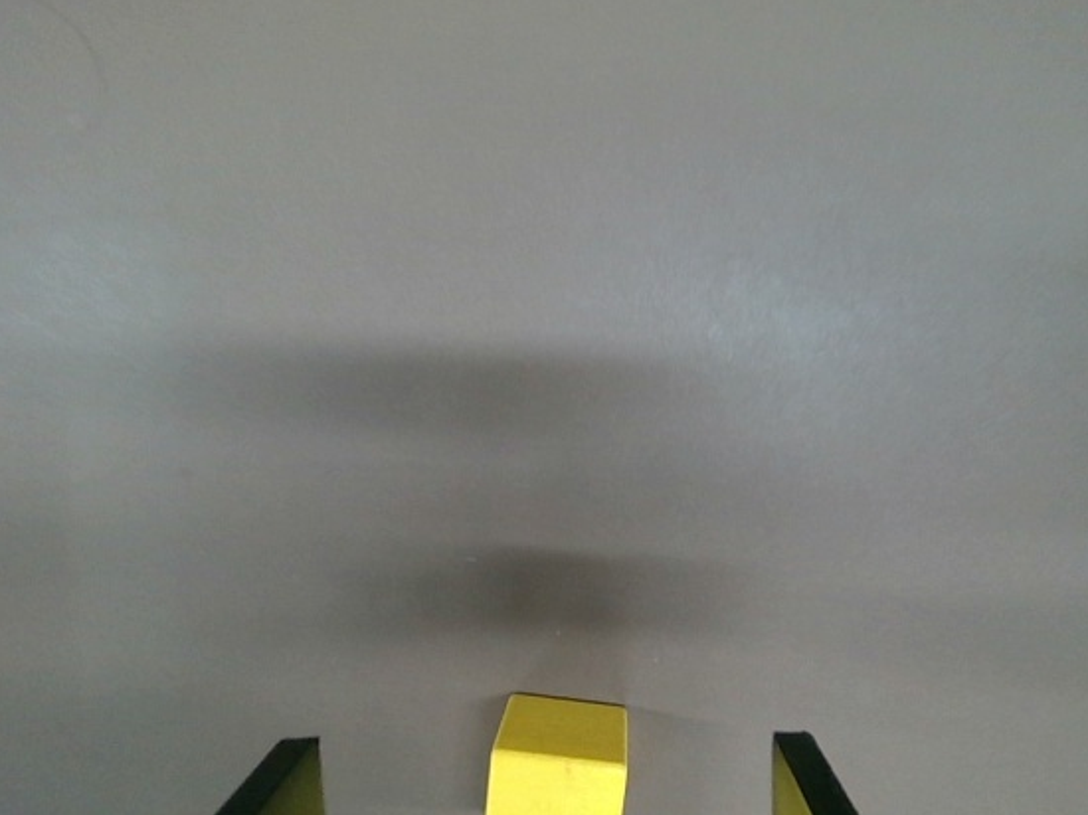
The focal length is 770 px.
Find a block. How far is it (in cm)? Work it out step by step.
Position in the image: (556, 790)
Opposite edges: (488, 780), (625, 797)
Apparent span = √((625 - 488)² + (797 - 780)²) = 138 px
Physical span ≈ 5.0 cm
Depth = focal length × physical span / apparent span = 770 × 5.0 / 138 = 27.9 cm
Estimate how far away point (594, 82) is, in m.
0.286
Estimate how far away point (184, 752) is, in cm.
33.3
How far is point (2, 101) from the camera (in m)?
0.296
